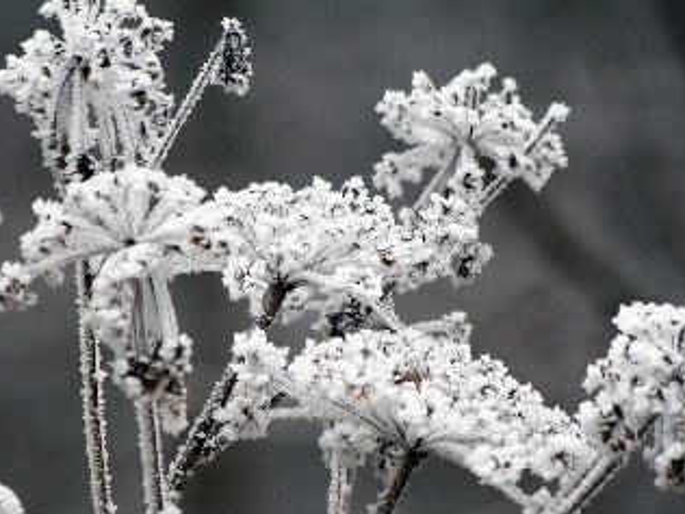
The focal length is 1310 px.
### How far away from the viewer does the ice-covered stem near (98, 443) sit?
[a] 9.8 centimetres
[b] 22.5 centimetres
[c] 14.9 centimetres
b

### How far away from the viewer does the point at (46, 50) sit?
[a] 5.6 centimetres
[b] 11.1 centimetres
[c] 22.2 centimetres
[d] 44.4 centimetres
c

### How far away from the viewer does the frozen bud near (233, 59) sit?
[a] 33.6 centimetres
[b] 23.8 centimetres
b

